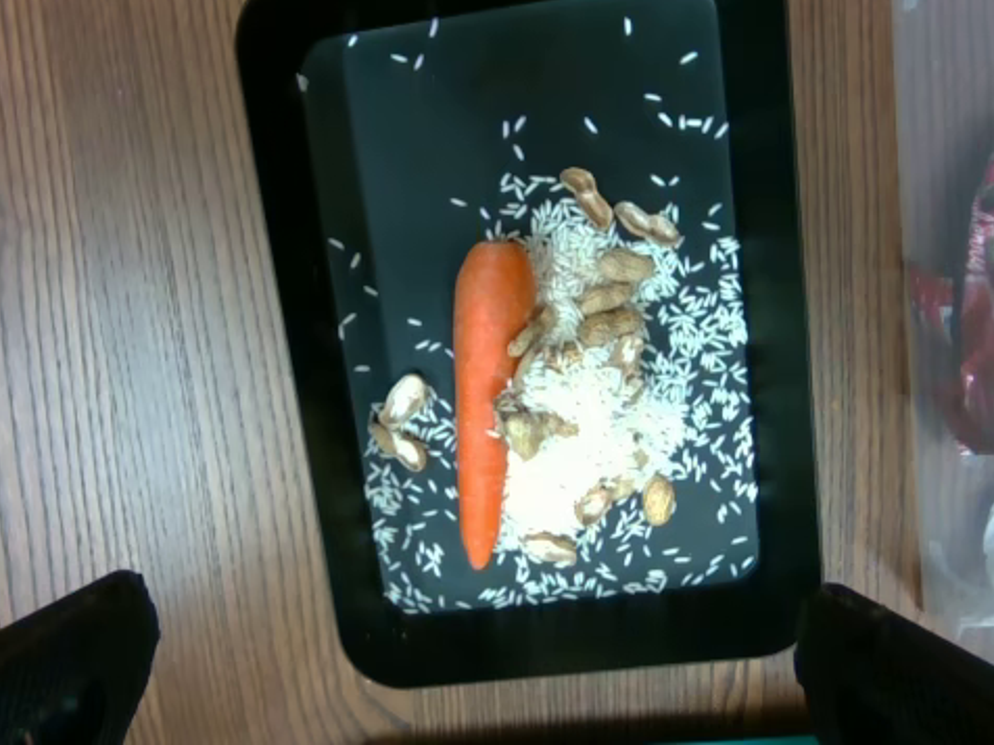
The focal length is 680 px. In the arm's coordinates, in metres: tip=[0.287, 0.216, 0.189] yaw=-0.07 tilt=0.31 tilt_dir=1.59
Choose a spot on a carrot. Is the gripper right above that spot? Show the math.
Carrot: at (498, 282)
Going straight down, the gripper lands at: (488, 396)
Error right in the picture ≈ 0.003 m
Error up in the picture ≈ 0.043 m
Picture right, in the arm's axes = (cos(yaw), sin(yaw)) = (cos(-0.07), sin(-0.07)) = (0.998, -0.070)
Picture up, in the arm's axes = (-sin(yaw), cos(yaw)) = (0.070, 0.998)
Move = error right × picture right + error up × picture up = 0.003 × (0.998, -0.070) + 0.043 × (0.070, 0.998) = (0.006, 0.043) m
New position = tip + move = (0.287, 0.216) + (0.006, 0.043) = (0.293, 0.259) m
Length of the move = √(0.006² + 0.043²) = 0.043 m
Lined up (within 0.02 m)? 0.043 ≥ 0.02, so no
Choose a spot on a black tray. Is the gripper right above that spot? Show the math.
Black tray: at (723, 620)
Going straight down, the gripper lands at: (488, 396)
Error right in the picture ≈ 0.101 m
Error up in the picture ≈ -0.099 m
Picture right, in the arm's axes = (cos(yaw), sin(yaw)) = (cos(-0.07), sin(-0.07)) = (0.998, -0.070)
Picture up, in the arm's axes = (-sin(yaw), cos(yaw)) = (0.070, 0.998)
Move = error right × picture right + error up × picture up = 0.101 × (0.998, -0.070) + (-0.099) × (0.070, 0.998) = (0.094, -0.106) m
New position = tip + move = (0.287, 0.216) + (0.094, -0.106) = (0.381, 0.110) m
Length of the move = √(0.094² + (-0.106)²) = 0.142 m
Lined up (within 0.02 m)? 0.142 ≥ 0.02, so no
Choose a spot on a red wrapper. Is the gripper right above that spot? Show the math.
Red wrapper: at (992, 339)
Going straight down, the gripper lands at: (488, 396)
Error right in the picture ≈ 0.177 m
Error up in the picture ≈ 0.026 m
Picture right, in the arm's axes = (cos(yaw), sin(yaw)) = (cos(-0.07), sin(-0.07)) = (0.998, -0.070)
Picture up, in the arm's axes = (-sin(yaw), cos(yaw)) = (0.070, 0.998)
Move = error right × picture right + error up × picture up = 0.177 × (0.998, -0.070) + 0.026 × (0.070, 0.998) = (0.178, 0.014) m
New position = tip + move = (0.287, 0.216) + (0.178, 0.014) = (0.465, 0.230) m
Length of the move = √(0.178² + 0.014²) = 0.179 m
Lined up (within 0.02 m)? 0.179 ≥ 0.02, so no
